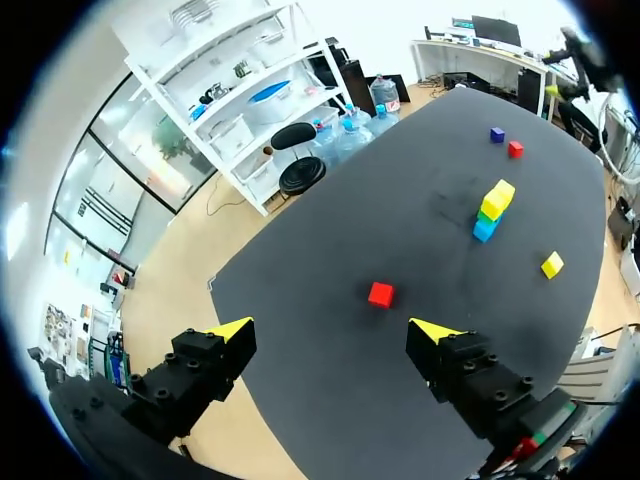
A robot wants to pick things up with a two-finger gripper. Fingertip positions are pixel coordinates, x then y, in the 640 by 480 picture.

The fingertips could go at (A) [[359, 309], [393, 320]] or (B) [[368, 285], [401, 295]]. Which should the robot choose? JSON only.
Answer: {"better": "B", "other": "slips"}

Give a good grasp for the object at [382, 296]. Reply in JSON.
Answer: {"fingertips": [[367, 294], [398, 301]]}

